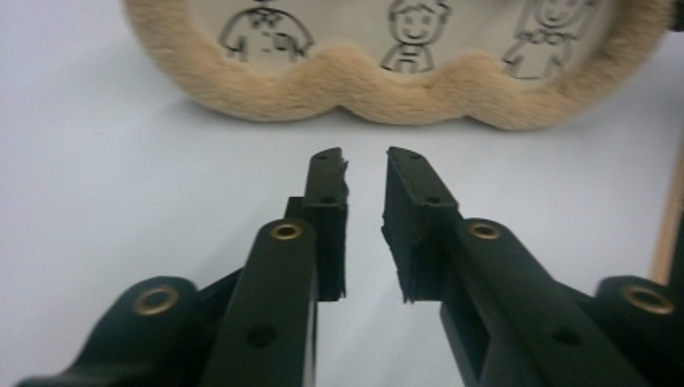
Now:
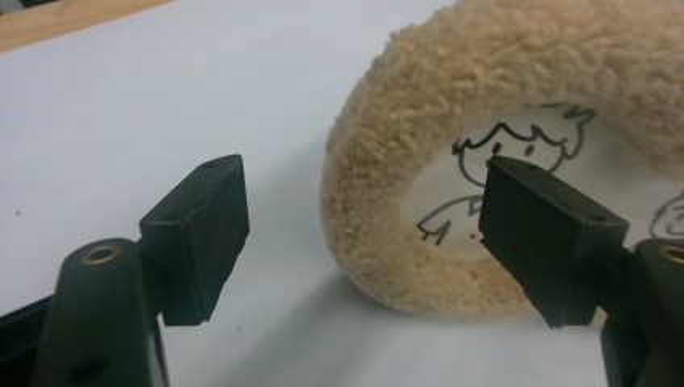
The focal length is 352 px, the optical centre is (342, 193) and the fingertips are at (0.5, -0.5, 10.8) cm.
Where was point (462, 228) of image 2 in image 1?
[258, 44]
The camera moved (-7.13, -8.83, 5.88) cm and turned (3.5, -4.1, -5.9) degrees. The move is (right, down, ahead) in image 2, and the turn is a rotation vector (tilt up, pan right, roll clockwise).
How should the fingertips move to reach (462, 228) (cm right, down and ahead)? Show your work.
In image 1: (258, 44)
Lens distortion: small
With the camera's turn undone = (258, 44) rotated by (-3.5, 4.1, 5.9) degrees = (300, 64)
Disparity in y = 64 - 228 = -164 px
Pixels from centre = 64 - 193 = -129 px
Depth = (focal length * move down - pixels from centre * move ahead) / disparity = (352 * (-8.83) - (-129) * 5.88) / (-164) = (-3108.16 - (-758.52)) / (-164) = -2349.64 / (-164) = 14.3 cm
Right of the camera = (x - centre x) * depth / focal length = (462 - 342) * 14.3 / 352 = 4.9 cm
Down from the camera = (y - centre y) * depth / focal length = (228 - 193) * 14.3 / 352 = 1.4 cm
Offset = (right, down, depth) - fingertips = (4.9, 1.4, 14.3) - (0.5, -0.5, 10.8) = (4.4, 1.9, 3.5) cm
Between the fingers? no
